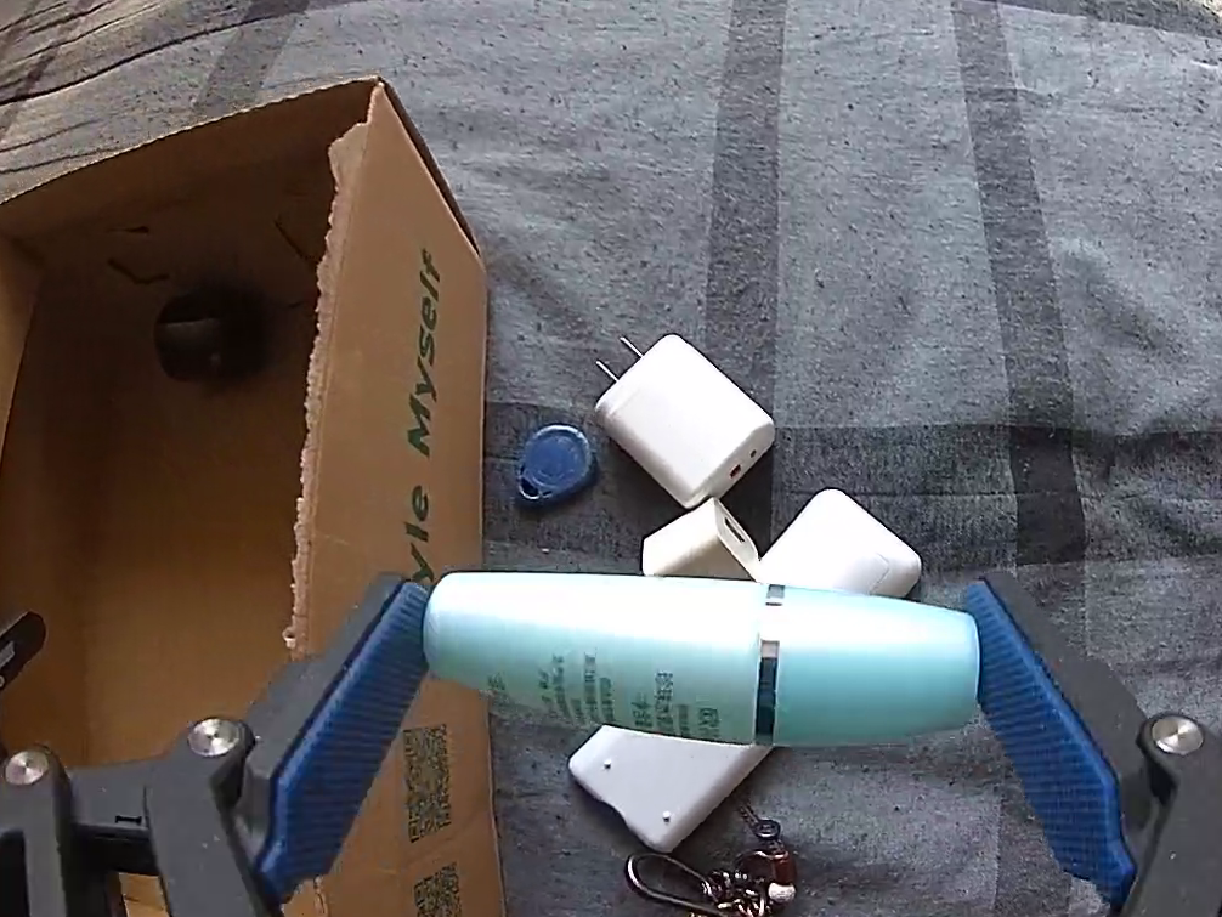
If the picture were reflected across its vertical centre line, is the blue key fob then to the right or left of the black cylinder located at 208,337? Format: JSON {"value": "left"}
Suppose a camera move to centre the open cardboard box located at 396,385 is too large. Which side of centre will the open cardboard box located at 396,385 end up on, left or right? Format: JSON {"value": "right"}
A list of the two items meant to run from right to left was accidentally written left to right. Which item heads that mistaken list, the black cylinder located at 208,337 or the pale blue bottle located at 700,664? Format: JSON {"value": "the black cylinder"}
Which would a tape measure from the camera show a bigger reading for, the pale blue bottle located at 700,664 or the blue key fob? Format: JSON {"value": "the blue key fob"}
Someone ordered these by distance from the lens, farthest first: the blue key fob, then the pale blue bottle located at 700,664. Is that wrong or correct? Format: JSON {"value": "correct"}
